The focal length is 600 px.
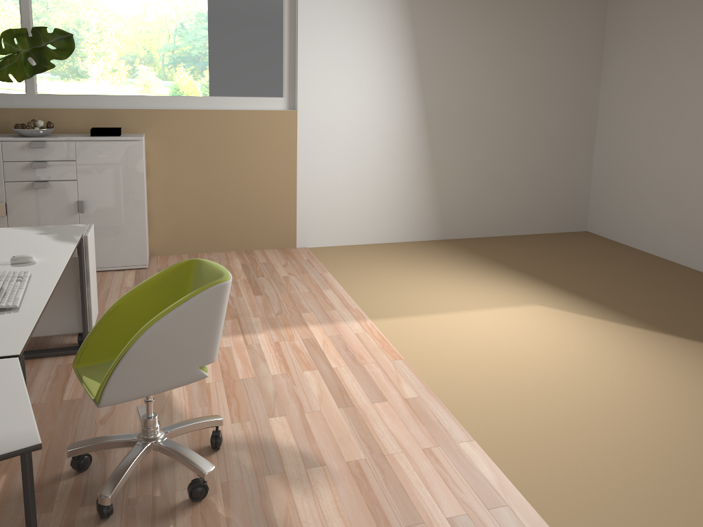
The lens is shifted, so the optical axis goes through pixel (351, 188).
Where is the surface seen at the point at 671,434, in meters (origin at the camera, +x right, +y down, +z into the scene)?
(1.47, 1.13, 2.78)

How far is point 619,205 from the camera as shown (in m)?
6.24

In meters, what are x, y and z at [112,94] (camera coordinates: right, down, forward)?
(-2.04, -0.81, 5.16)

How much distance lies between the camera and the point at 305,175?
5.67 meters

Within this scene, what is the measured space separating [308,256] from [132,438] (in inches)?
125

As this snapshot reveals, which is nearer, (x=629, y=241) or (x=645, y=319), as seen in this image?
(x=645, y=319)

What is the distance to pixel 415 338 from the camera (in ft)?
12.3

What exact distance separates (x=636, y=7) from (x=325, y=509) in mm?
5558

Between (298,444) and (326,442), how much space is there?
0.39ft

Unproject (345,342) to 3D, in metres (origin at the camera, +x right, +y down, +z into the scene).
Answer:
(-0.04, 0.94, 3.68)

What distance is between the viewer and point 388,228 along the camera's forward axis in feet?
19.7

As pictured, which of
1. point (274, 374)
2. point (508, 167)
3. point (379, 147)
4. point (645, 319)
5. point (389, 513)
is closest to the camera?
point (389, 513)

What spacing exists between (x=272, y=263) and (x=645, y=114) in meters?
3.84

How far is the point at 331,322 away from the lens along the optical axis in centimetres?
398

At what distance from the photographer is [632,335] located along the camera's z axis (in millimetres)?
3895

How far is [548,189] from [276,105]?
121 inches

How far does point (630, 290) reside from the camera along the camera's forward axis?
4.77 m

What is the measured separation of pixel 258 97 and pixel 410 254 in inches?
79.5

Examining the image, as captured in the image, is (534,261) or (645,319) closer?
(645,319)

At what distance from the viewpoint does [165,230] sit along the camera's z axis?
538 centimetres

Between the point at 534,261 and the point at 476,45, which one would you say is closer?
the point at 534,261

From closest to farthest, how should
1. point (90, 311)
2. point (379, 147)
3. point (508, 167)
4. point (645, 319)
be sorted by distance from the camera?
point (90, 311) < point (645, 319) < point (379, 147) < point (508, 167)

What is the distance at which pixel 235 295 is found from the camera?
4.45 metres
